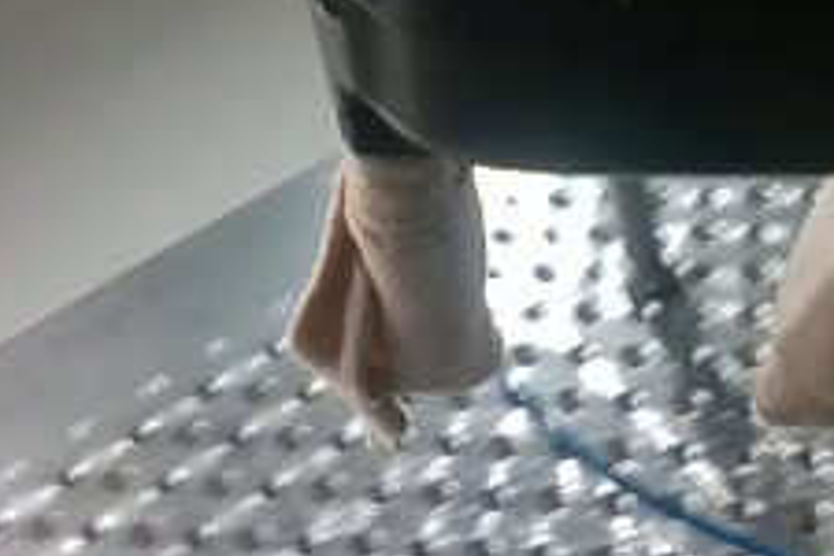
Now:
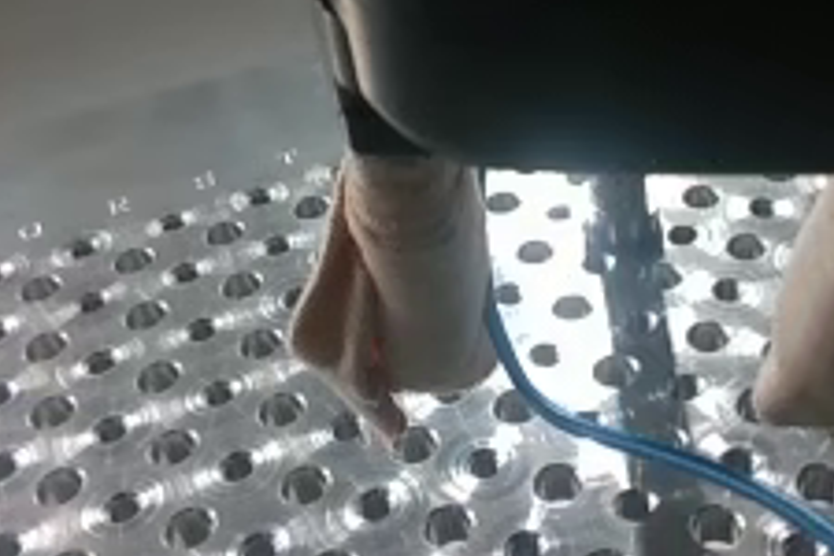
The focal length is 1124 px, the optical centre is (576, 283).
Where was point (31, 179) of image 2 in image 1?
[127, 338]
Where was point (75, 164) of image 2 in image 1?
[160, 315]
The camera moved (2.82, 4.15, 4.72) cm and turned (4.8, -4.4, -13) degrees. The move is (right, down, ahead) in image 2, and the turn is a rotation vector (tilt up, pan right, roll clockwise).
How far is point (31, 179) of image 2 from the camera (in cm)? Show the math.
Match in image 1: (127, 338)
Lens distortion: small
Without the rotation = (127, 338) rotated by (-4.8, 4.4, 13) degrees = (211, 339)
Disparity in x = 211 - 31 = 180 px
Pixels from centre = 211 - 576 = -365 px
Depth = (focal length * move right - pixels from centre * move ahead) / disparity = (1124 * 2.82 - (-365) * 4.72) / 180 = (3169.68 - (-1722.8)) / 180 = 4892.48 / 180 = 27.2 cm
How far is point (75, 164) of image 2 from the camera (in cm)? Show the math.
Match in image 1: (160, 315)
Lens distortion: small
Without the rotation = (160, 315) rotated by (-4.8, 4.4, 13) degrees = (247, 324)
Disparity in x = 247 - 75 = 172 px
Pixels from centre = 247 - 576 = -329 px
Depth = (focal length * move right - pixels from centre * move ahead) / disparity = (1124 * 2.82 - (-329) * 4.72) / 172 = (3169.68 - (-1552.88)) / 172 = 4722.56 / 172 = 27.5 cm
